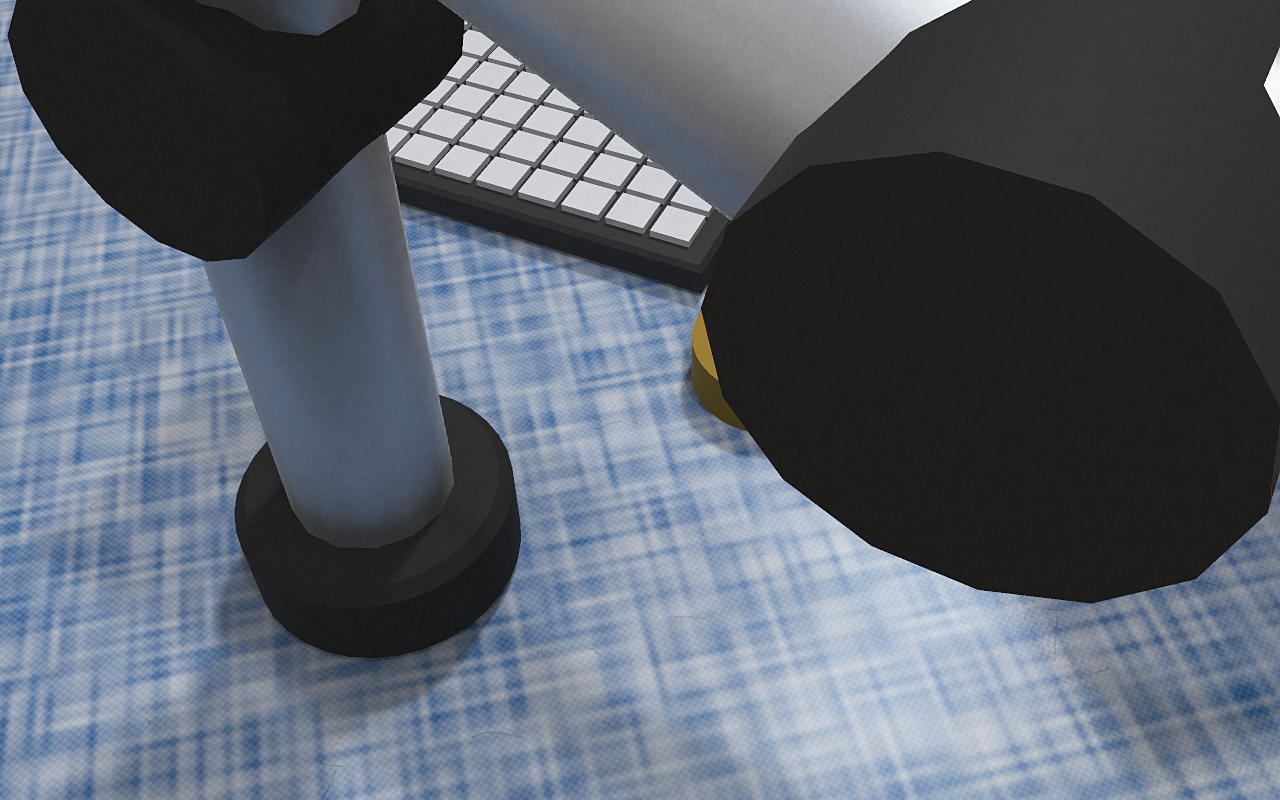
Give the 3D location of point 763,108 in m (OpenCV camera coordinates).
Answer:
(0.015, -0.034, 0.153)

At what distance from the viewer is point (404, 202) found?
52.8 centimetres

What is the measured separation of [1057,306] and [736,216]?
0.035 m

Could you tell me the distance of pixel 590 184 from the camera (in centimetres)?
51.1

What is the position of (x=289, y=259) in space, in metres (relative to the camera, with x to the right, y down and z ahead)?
(-0.079, -0.031, 0.291)

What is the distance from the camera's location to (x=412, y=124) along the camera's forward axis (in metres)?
0.540

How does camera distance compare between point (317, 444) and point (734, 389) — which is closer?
point (734, 389)

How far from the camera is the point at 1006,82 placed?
128mm

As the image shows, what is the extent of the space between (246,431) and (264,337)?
0.149 m

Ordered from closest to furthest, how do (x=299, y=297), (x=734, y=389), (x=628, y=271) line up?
(x=734, y=389), (x=299, y=297), (x=628, y=271)

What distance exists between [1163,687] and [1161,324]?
29.1 cm

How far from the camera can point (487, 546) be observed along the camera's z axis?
37.8 centimetres

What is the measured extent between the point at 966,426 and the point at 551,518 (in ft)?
0.949

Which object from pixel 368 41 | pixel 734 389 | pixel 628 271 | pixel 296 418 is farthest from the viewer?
pixel 628 271

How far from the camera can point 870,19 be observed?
5.78 inches

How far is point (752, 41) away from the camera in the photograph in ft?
0.499

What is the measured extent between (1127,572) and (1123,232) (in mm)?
47

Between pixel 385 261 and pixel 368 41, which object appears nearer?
pixel 368 41

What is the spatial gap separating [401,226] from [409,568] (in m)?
0.105

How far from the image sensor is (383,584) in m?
0.365

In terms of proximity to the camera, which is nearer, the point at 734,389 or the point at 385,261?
the point at 734,389

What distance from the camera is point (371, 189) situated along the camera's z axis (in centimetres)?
29.4

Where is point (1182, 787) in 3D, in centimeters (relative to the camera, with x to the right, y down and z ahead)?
(14.9, 10.7, 35.7)
